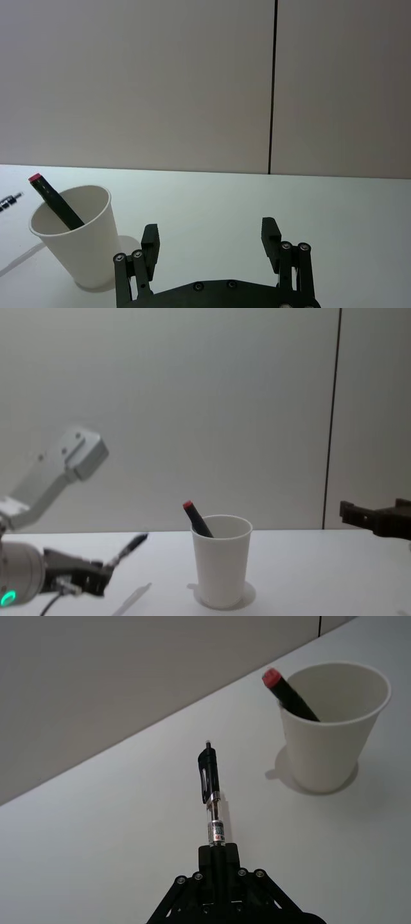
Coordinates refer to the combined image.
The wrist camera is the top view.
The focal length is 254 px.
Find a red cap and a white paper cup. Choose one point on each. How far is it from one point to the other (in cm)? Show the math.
Red cap: pixel (35, 177), depth ≈ 29.7 cm
White paper cup: pixel (75, 241), depth ≈ 27.2 cm
Difference across the image ≈ 9.1 cm
Depth difference = 29.7 - 27.2 = 2.5 cm
Distance = √(difference across the image² + depth difference²) = √(9.1² + 2.5²) = 9.4 cm
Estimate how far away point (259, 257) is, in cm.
35.5
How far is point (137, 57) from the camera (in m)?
0.432
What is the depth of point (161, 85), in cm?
45.2
